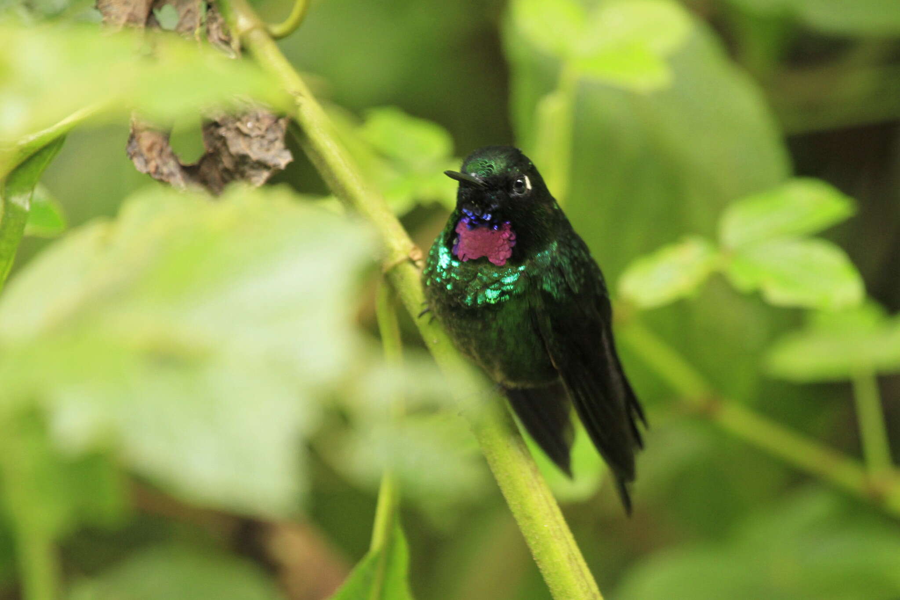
What's the distance from my viewpoint to the withered leaf at pixel 222,153 (m)? Number only.
0.284
What's the camera depth reading for the sunlit leaf at pixel 797,273 (m)? Number only.
0.364
Find the distance between the surface at 132,3 and the hummingbird at pixel 533,310. (Unit: m) Number only.
0.135
